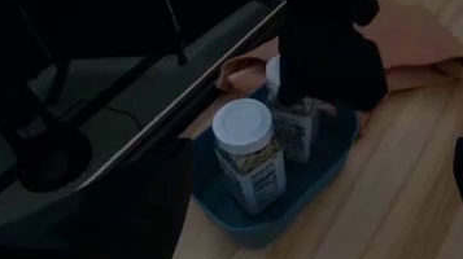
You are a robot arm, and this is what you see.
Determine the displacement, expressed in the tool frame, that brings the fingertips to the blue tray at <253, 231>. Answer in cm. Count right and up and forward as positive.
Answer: [-4, -16, 17]
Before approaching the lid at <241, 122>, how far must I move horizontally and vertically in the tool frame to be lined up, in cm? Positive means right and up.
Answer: [-5, -8]
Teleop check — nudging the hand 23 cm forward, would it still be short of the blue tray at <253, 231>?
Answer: no
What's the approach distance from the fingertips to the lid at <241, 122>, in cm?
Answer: 19
